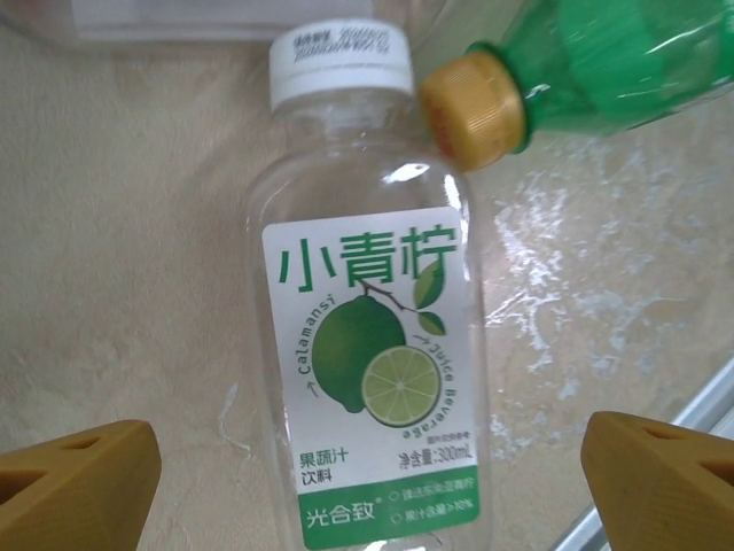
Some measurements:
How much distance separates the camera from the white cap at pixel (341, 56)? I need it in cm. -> approximately 11 centimeters
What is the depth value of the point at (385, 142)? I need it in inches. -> approximately 5 inches
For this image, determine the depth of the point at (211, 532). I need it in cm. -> approximately 17 centimeters
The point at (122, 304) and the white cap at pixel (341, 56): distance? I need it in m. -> approximately 0.11 meters
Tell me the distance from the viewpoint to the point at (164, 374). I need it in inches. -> approximately 6 inches
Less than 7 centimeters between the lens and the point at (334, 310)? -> no
